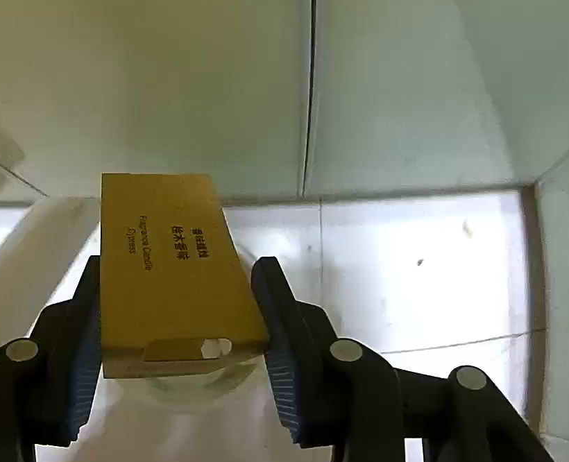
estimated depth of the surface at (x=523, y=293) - 555 millimeters
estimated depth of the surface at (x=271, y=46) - 216 millimeters
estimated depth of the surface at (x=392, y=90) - 266 millimeters
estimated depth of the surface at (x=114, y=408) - 531 millimeters
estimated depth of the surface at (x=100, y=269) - 97 millimeters
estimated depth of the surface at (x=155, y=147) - 348 millimeters
